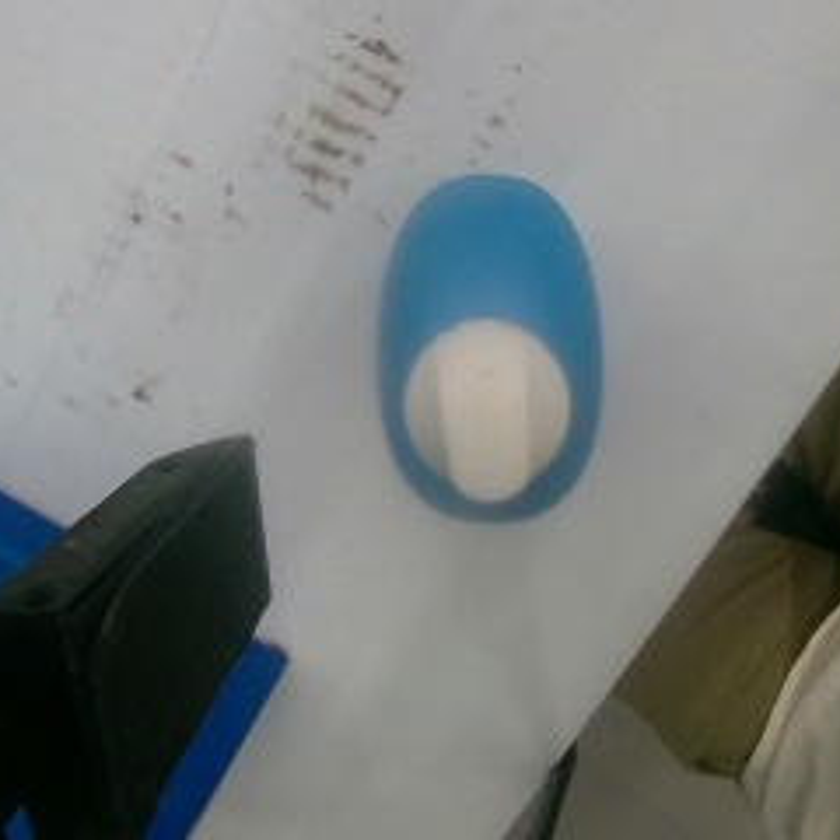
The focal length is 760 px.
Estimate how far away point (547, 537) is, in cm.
35.4
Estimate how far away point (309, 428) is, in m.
0.34
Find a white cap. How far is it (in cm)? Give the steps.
Position in the image: (484, 390)
Opposite edges: (428, 348), (545, 464)
Size in the image = √((545 − 428)² + (464 − 348)²) = 165 px
Physical size ≈ 3.2 cm
Depth = focal length × physical size ÷ size in the image = 760 × 3.2 ÷ 165 = 14.7 cm
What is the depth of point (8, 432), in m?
0.34
